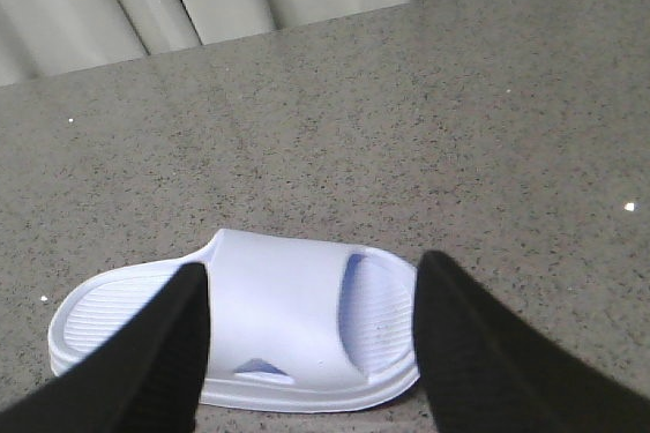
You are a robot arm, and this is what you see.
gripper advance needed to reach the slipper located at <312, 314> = 14.5 cm
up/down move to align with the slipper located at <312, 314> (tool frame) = down 11.5 cm
